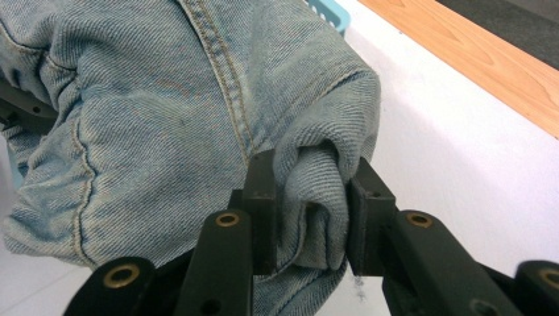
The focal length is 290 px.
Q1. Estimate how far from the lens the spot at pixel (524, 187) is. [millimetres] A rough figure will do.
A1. 240

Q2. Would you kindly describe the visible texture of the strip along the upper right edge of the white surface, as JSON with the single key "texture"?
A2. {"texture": "wood grain"}

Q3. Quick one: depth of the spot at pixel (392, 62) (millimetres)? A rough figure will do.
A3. 326

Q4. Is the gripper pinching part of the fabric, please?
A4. Yes, it is.

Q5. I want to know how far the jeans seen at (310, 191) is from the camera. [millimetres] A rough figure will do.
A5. 77

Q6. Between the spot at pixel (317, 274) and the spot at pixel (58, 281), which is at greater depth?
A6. spot at pixel (58, 281)

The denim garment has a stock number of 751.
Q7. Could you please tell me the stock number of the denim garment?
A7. The denim garment's stock number is 751.

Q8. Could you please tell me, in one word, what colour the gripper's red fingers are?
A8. Black

